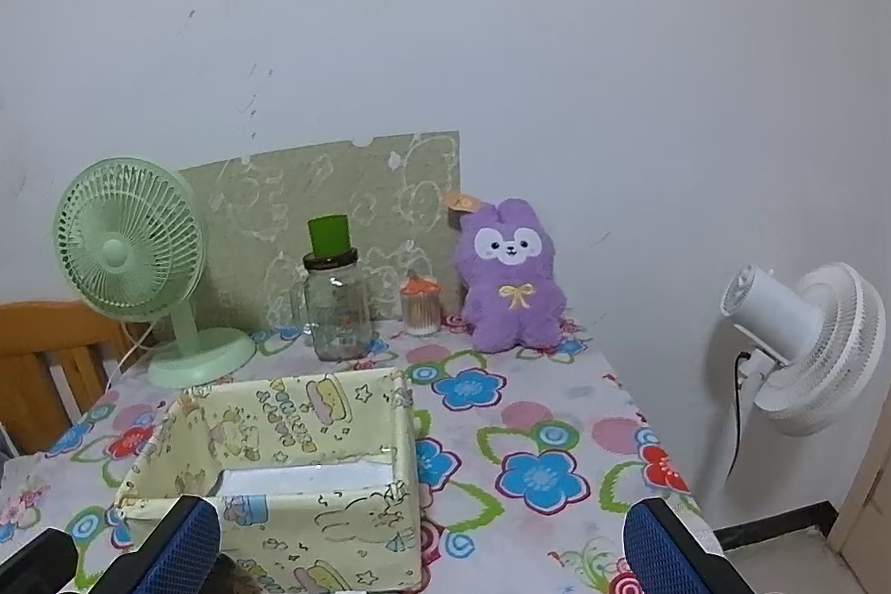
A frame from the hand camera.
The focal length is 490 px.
[request] With pixel x growing to the right, is the x of the purple plush bunny at pixel (509, 278) minus the x of the white floor fan at pixel (806, 340) positive or negative?
1. positive
2. negative
[reply] 2
[request] When pixel columns are numbered from the left, which object has the smaller column index, the white floor fan at pixel (806, 340) or the purple plush bunny at pixel (509, 278)?
1. the white floor fan
2. the purple plush bunny
[reply] 2
